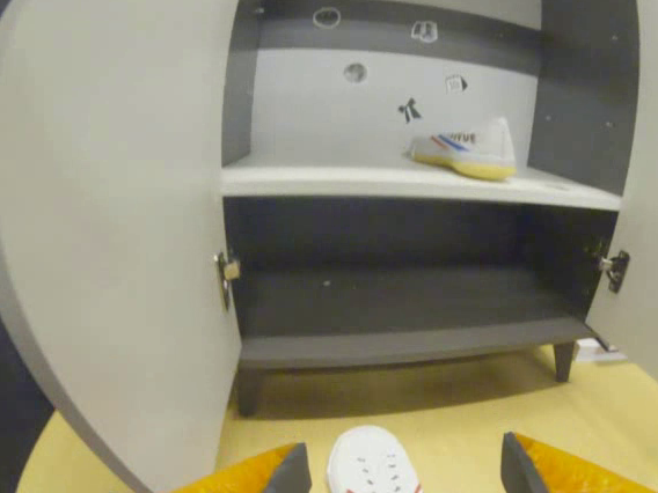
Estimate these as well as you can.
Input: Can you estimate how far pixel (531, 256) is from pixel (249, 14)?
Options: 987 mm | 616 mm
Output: 616 mm
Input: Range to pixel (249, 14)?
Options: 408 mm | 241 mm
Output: 408 mm
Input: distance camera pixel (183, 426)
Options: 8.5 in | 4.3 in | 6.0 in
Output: 8.5 in
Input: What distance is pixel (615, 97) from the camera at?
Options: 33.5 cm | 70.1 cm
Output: 33.5 cm
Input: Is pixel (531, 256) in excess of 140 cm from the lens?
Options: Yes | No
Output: No
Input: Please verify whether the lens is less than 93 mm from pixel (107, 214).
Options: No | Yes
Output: No
